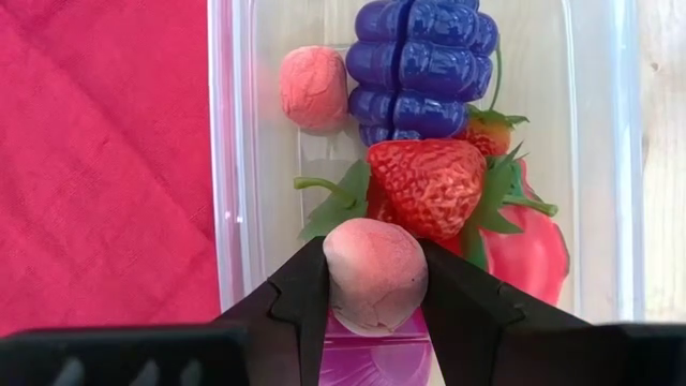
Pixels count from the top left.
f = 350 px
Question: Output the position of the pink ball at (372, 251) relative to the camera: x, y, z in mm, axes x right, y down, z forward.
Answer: [7, 14, 86]

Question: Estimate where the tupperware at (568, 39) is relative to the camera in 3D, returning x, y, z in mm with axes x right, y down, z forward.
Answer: [100, -71, 155]

